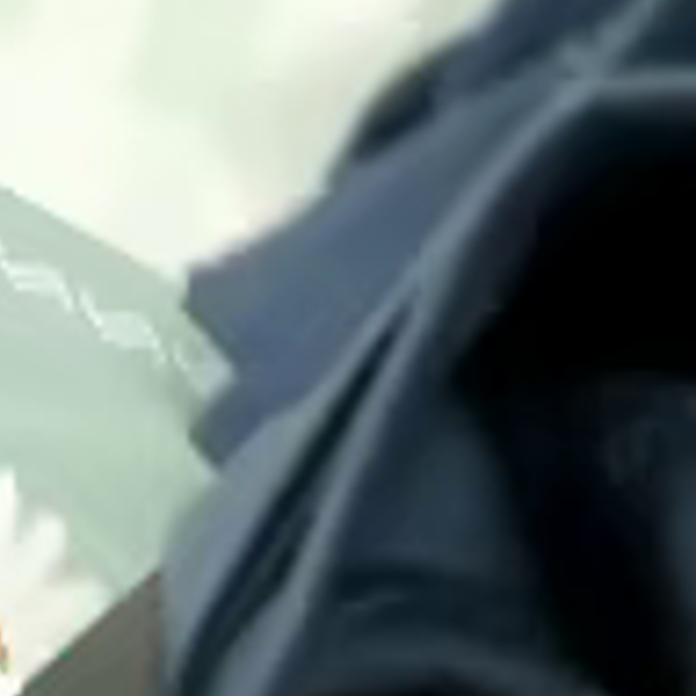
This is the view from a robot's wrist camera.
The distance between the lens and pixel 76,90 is 44.5cm.
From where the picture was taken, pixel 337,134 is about 40.4cm away.
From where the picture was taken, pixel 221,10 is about 41.8cm away.
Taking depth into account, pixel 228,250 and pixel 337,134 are 4.3cm apart.
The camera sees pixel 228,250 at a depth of 42.2cm.
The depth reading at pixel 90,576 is 45.4cm.
